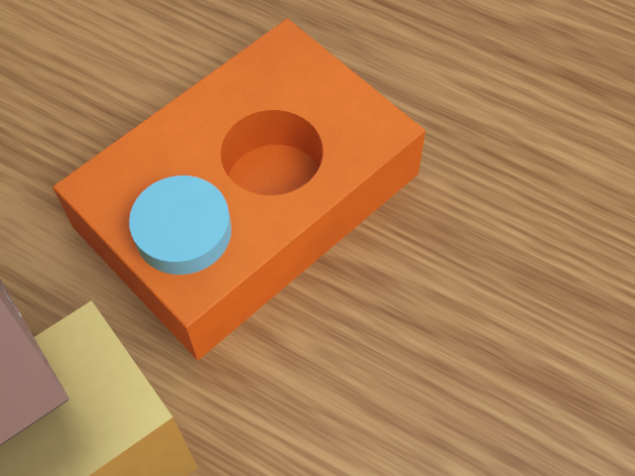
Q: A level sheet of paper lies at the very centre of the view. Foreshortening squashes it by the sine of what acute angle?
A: 62°.
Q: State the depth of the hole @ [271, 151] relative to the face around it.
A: 0.9 in.
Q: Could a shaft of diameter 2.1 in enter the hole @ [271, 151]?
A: No.
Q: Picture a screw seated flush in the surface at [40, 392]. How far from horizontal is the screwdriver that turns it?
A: 40°.
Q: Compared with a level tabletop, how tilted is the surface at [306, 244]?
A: 90°.
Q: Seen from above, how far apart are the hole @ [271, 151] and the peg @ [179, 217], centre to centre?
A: 1.8 in.
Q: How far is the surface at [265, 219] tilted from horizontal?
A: 0°.
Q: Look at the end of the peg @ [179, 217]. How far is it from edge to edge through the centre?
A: 1.4 in.
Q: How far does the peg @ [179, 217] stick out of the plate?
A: 0.4 in.
